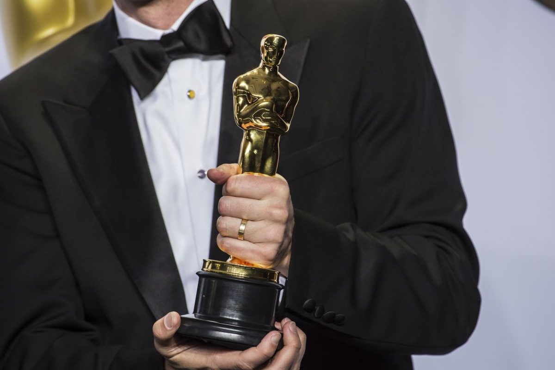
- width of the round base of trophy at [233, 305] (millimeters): 125
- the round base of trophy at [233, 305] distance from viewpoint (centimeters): 128.1
